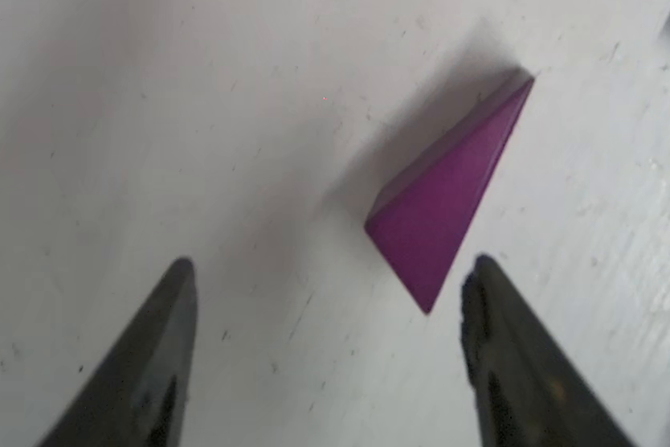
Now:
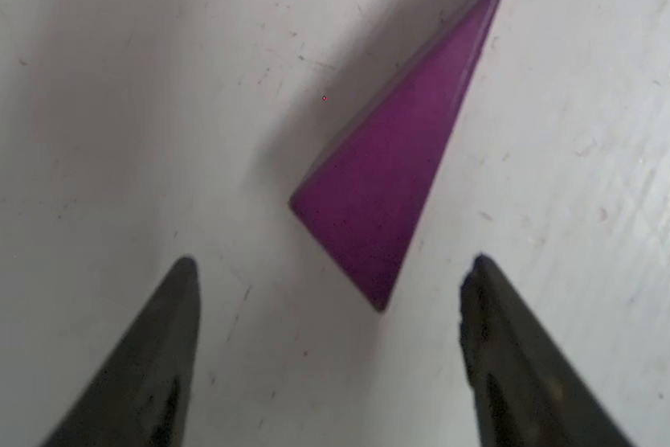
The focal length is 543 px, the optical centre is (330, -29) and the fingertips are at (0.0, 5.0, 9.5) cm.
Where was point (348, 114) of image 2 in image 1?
[403, 165]
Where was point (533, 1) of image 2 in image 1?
[550, 93]
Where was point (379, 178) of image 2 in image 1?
[432, 216]
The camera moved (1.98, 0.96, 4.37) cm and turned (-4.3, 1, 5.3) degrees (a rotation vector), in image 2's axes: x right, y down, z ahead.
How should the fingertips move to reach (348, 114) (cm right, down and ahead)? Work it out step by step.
In image 1: (403, 165)
Lens distortion: small
Corrected for the turn = (403, 165) rotated by (4.3, -1, -5.3) degrees = (407, 113)
Parallax in x = 407 - 348 = 59 px
Pixels from centre = 407 - 330 = 77 px
Depth = (focal length * move right - pixels from centre * move ahead) / parallax = (543 * 1.98 - 77 * 4.37) / 59 = (1075.14 - 336.49) / 59 = 738.65 / 59 = 12.5 cm
Right of the camera: about 0.4 cm
Down from the camera: about 3.1 cm
From the fingertips = (right, down, depth) - fingertips = (0.4, 3.1, 12.5) - (0.0, 5.0, 9.5) = (0.4, -1.9, 3.0) cm
Between the fingers? no
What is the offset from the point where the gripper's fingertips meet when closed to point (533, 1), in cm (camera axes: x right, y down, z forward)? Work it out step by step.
In image 1: (550, 93)
Lens distortion: small, but non-square pixels can throw off triangulation
Estimated depth: about 12.1 cm
Right of the camera = (x - centre x) * depth / focal length = (533 - 330) * 12.1 / 543 = 4.5 cm
Down from the camera = (y - centre y) * depth / focal length = (1 - (-29)) * 12.1 / 543 = 0.7 cm
From the fingertips = (right, down, depth) - fingertips = (4.5, 0.7, 12.1) - (0.0, 5.0, 9.5) = (4.5, -4.3, 2.6) cm
Between the fingers? no
